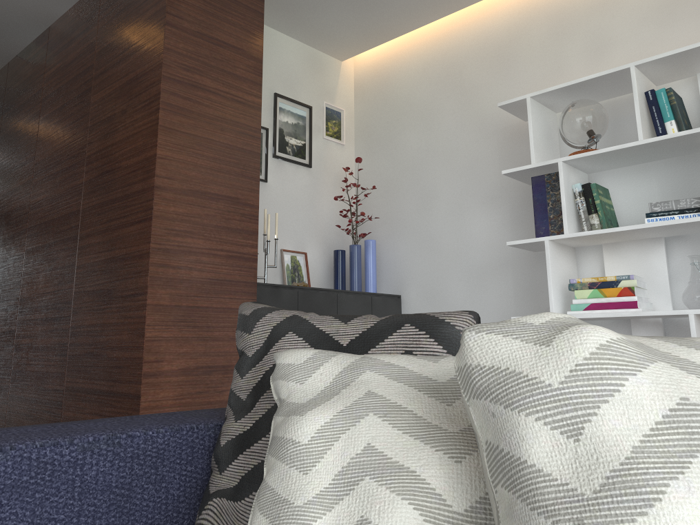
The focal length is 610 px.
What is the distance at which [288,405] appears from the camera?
30.0 inches

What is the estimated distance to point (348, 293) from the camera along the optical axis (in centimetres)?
341

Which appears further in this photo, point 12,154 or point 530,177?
point 12,154

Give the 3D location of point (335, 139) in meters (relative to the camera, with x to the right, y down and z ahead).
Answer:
(-0.09, -0.82, 4.01)

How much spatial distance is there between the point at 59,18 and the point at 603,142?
3.17m

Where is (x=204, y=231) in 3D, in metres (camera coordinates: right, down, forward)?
(-0.64, -0.14, 2.68)

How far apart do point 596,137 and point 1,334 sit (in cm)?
337

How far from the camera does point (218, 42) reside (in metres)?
2.82

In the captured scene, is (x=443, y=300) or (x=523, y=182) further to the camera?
(x=443, y=300)

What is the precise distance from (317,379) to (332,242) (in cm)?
312

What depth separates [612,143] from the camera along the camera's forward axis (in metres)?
2.95

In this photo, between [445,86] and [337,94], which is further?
[337,94]

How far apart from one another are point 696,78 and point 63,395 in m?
3.24

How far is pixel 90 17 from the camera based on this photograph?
3.21 meters

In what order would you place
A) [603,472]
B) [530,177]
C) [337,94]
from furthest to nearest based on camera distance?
[337,94], [530,177], [603,472]

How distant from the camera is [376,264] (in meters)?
3.91

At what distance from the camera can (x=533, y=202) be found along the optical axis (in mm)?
2954

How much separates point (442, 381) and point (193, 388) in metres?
2.02

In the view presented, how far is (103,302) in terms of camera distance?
107 inches

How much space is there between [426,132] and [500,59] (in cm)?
62

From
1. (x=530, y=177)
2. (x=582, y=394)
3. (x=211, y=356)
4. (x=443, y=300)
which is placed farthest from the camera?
(x=443, y=300)

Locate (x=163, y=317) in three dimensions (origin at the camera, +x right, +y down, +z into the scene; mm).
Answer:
(-757, 221, 2502)

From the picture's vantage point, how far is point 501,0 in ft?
11.3
